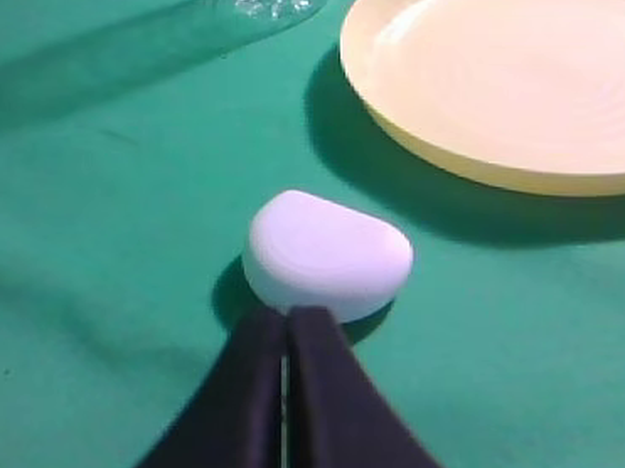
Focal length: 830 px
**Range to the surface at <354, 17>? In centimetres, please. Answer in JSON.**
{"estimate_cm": 38.6}

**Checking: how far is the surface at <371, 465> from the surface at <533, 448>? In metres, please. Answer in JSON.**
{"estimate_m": 0.191}

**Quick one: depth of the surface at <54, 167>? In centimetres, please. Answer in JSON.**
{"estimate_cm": 37.4}

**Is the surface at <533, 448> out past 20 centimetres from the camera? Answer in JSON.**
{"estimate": true}

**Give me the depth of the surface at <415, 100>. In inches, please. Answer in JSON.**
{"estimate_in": 14.4}

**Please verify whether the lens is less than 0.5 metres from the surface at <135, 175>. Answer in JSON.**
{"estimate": true}

